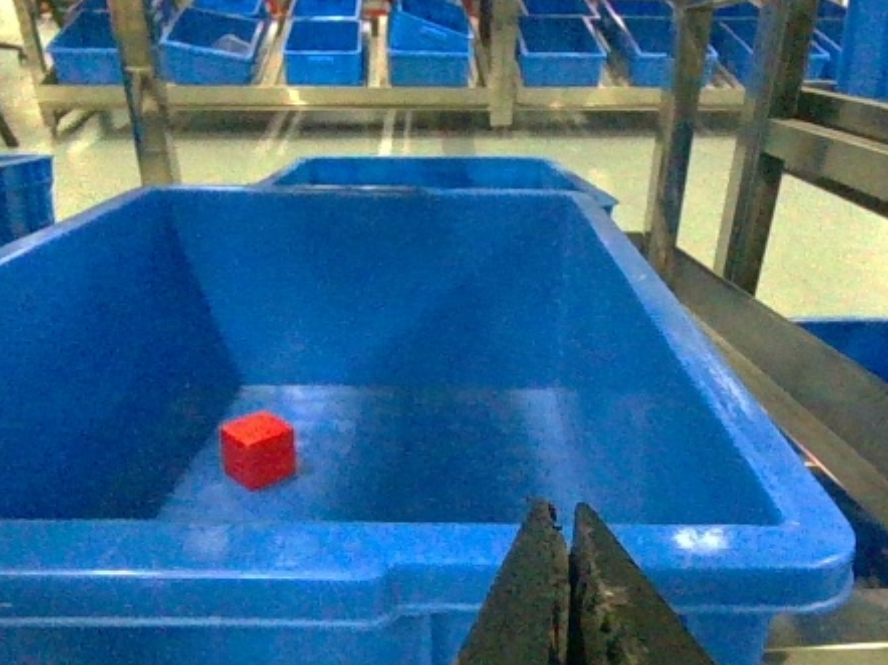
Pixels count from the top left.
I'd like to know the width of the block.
5.0 centimetres
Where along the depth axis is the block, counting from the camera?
51.8 centimetres
